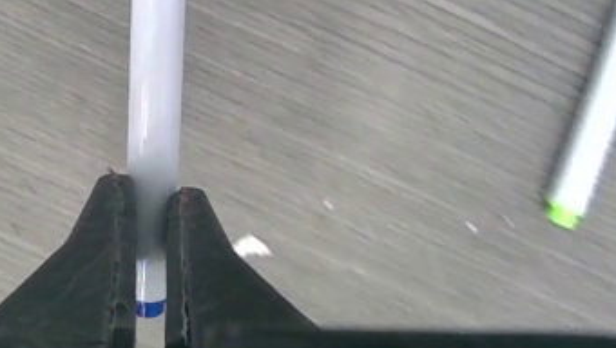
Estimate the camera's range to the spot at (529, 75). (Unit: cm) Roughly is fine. Roughly 24cm from the viewpoint.
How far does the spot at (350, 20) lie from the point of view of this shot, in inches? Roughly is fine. It's 9in away.
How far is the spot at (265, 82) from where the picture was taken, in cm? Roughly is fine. It's roughly 23cm from the lens.
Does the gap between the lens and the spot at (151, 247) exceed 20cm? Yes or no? no
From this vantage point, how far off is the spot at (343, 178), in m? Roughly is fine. Close to 0.24m.
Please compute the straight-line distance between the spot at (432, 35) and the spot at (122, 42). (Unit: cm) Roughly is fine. Roughly 9cm.
